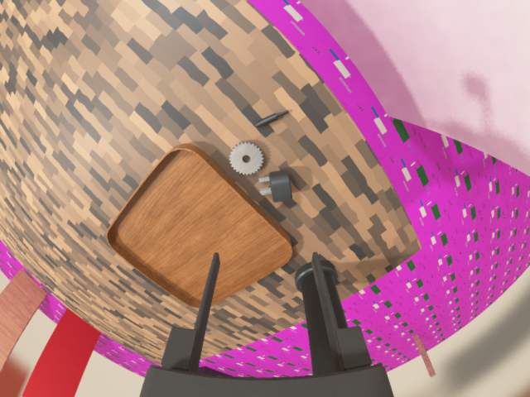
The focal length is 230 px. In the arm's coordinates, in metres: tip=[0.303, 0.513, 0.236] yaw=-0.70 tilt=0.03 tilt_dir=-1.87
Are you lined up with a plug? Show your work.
Plug: pixel (277, 186)
Going straight down, the gripper lands at: (263, 165)
Gap right in the image ≈ 0.020 m
Gap up in the image ≈ -0.017 m
Image right, in the arm's axes = (cos(yaw), sin(yaw)) = (cos(-0.70), sin(-0.70)) = (0.765, -0.644)
Image up, in the arm's axes = (-sin(yaw), cos(yaw)) = (0.644, 0.765)
Move = gap right * image right + gap up * image up = 0.020 * (0.765, -0.644) + (-0.017) * (0.644, 0.765) = (0.004, -0.026) m
New position = tip + move = (0.303, 0.513) + (0.004, -0.026) = (0.307, 0.487) m
Distance to move = sqrt(0.004^2 + (-0.026)^2) = 0.026 m
Lined up (within 0.02 m)? 0.026 >= 0.02, so no
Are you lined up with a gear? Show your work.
Gear: pixel (249, 151)
Going straight down, the gripper lands at: (263, 165)
Gap right in the image ≈ -0.020 m
Gap up in the image ≈ 0.025 m
Image right, in the arm's axes = (cos(yaw), sin(yaw)) = (cos(-0.70), sin(-0.70)) = (0.765, -0.644)
Image up, in the arm's axes = (-sin(yaw), cos(yaw)) = (0.644, 0.765)
Move = gap right * image right + gap up * image up = -0.020 * (0.765, -0.644) + 0.025 * (0.644, 0.765) = (0.001, 0.032) m
New position = tip + move = (0.303, 0.513) + (0.001, 0.032) = (0.304, 0.545) m
Distance to move = sqrt(0.001^2 + 0.032^2) = 0.032 m
Lined up (within 0.02 m)? 0.032 >= 0.02, so no
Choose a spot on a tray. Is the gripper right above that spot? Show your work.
Tray: pixel (195, 228)
Going straight down, the gripper lands at: (263, 165)
Gap right in the image ≈ -0.122 m
Gap up in the image ≈ -0.114 m
Image right, in the arm's axes = (cos(yaw), sin(yaw)) = (cos(-0.70), sin(-0.70)) = (0.765, -0.644)
Image up, in the arm's axes = (-sin(yaw), cos(yaw)) = (0.644, 0.765)
Move = gap right * image right + gap up * image up = -0.122 * (0.765, -0.644) + (-0.114) * (0.644, 0.765) = (-0.167, -0.009) m
New position = tip + move = (0.303, 0.513) + (-0.167, -0.009) = (0.136, 0.504) m
Distance to move = sqrt((-0.167)^2 + (-0.009)^2) = 0.167 m
Lined up (within 0.02 m)? 0.167 >= 0.02, so no
